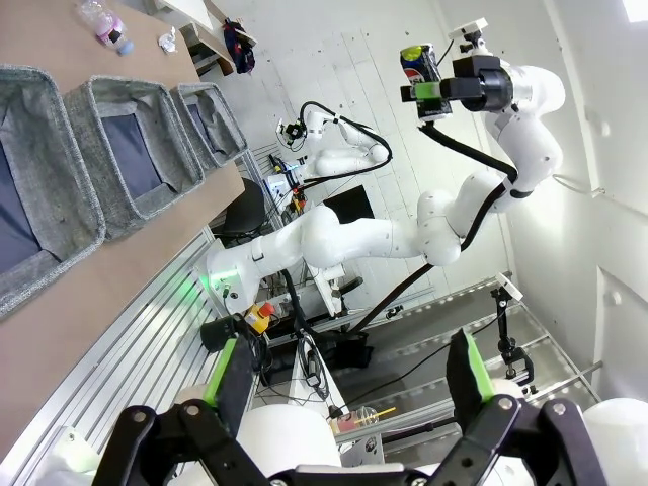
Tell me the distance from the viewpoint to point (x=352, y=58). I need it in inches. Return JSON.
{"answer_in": 127.5}

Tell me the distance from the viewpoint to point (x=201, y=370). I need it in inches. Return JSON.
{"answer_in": 32.4}

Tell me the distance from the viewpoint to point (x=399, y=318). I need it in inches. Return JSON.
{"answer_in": 172.3}

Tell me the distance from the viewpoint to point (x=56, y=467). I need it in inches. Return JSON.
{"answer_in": 13.1}

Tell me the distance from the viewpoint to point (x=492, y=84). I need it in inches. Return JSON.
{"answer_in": 18.4}

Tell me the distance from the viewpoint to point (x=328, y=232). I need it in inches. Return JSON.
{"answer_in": 36.4}

